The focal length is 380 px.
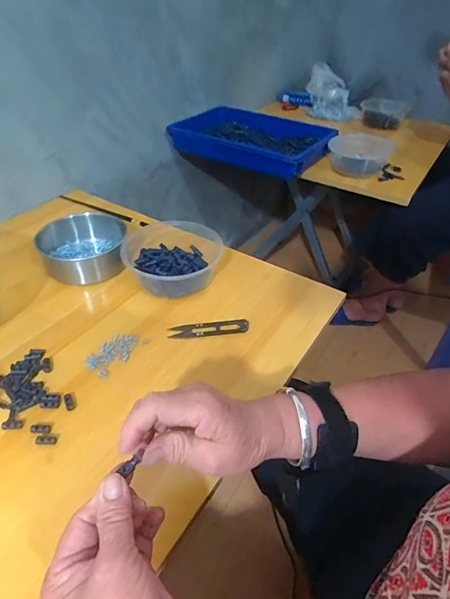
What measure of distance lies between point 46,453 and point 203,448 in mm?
188

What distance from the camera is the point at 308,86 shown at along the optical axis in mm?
916

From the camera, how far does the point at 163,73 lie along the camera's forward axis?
77.7 cm

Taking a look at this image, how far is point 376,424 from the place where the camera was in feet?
1.001

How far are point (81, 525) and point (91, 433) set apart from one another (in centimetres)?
15.3

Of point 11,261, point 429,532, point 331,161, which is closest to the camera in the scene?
point 429,532

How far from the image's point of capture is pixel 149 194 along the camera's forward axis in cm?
89.3

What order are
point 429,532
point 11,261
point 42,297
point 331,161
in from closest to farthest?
point 429,532 < point 42,297 < point 11,261 < point 331,161

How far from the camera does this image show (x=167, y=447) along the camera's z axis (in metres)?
0.260

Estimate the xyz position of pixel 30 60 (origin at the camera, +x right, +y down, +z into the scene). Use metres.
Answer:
(-0.295, -0.363, 0.575)

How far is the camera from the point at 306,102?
3.252ft

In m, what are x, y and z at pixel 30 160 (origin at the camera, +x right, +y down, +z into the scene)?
(-0.335, -0.240, 0.654)

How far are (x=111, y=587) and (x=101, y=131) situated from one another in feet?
2.389

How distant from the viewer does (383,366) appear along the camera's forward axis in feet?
3.526

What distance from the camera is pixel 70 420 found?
1.264 ft

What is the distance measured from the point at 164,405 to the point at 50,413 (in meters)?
0.198

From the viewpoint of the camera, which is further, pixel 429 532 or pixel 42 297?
pixel 42 297

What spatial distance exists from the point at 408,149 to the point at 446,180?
0.101m

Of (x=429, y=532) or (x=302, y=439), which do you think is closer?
(x=429, y=532)

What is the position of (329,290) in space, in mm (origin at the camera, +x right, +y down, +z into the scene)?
(149, -13, 539)

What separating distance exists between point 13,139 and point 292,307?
0.522 metres

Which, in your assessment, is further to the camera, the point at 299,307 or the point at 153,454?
the point at 299,307

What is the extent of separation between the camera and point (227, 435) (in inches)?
10.33
